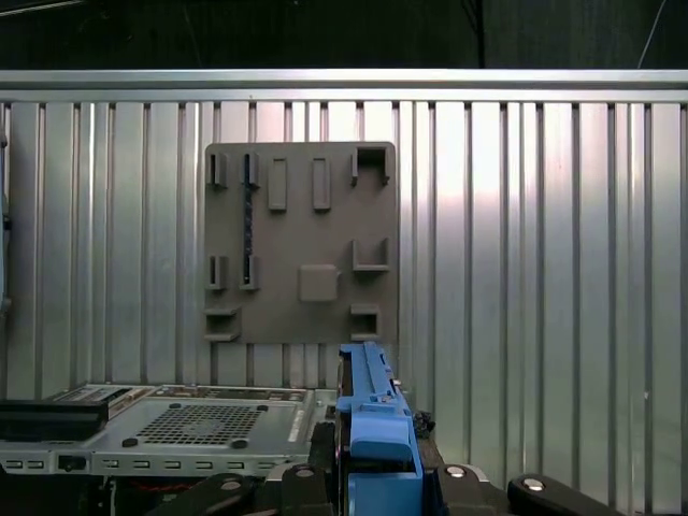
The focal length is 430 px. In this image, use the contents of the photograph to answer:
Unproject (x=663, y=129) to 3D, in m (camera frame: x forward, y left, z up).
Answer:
(0.463, -0.352, 0.147)

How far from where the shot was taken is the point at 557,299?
1.515 feet

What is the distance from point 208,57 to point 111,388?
3.740ft

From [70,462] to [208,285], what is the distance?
0.629ft

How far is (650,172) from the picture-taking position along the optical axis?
463mm

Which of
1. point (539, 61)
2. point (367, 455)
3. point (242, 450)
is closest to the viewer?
point (367, 455)

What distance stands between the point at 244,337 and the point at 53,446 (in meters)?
0.194

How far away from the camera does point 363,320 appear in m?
0.440

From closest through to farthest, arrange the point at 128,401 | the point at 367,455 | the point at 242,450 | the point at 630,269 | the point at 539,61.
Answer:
the point at 367,455, the point at 242,450, the point at 128,401, the point at 630,269, the point at 539,61

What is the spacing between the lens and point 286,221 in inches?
17.99

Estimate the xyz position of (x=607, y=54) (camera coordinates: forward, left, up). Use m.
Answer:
(1.267, -0.795, 0.629)

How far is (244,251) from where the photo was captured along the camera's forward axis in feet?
1.441

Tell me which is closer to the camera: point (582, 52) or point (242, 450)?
point (242, 450)

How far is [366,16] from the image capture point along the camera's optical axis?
1270 millimetres

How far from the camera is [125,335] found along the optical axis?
468 millimetres

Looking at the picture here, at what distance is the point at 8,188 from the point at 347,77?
39.9 centimetres

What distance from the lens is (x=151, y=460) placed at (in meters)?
0.294

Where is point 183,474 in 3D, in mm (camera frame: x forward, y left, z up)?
(294, 112, -148)

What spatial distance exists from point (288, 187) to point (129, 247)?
19.0 cm

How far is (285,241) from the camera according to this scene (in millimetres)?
457

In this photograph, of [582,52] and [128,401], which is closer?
[128,401]

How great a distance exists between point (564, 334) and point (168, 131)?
49.0 centimetres
